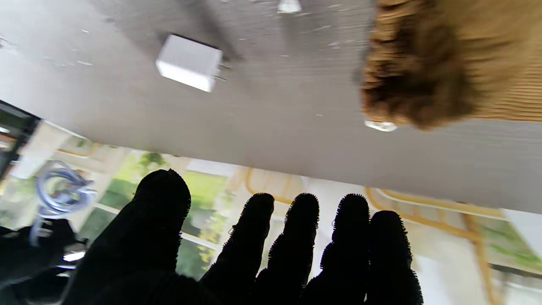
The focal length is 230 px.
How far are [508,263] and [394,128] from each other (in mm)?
351

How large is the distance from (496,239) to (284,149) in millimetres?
398

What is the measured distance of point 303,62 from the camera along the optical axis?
0.678 ft

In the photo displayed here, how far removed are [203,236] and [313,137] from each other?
37.6cm

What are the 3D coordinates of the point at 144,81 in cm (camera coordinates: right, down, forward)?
(-17.1, -11.4, 33.0)

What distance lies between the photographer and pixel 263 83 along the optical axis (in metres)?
0.253

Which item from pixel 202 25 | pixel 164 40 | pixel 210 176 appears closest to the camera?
pixel 202 25

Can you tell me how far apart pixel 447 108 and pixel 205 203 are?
0.560 m

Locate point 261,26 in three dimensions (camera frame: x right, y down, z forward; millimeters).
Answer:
(-2, -106, 182)

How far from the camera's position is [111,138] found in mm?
777

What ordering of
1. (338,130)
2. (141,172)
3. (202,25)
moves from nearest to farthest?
(202,25) < (338,130) < (141,172)

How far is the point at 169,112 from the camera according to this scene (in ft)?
1.358

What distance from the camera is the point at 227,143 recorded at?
19.38 inches

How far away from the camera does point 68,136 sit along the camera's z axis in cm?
93.1

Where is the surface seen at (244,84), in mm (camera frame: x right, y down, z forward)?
(-22, -89, 265)

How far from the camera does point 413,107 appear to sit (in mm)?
142

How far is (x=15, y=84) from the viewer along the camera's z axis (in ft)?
1.667

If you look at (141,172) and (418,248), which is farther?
(141,172)

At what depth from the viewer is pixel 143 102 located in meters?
0.404

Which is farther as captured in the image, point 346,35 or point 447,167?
point 447,167

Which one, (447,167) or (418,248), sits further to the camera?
(418,248)

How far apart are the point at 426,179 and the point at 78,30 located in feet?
1.690

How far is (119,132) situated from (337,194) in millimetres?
612
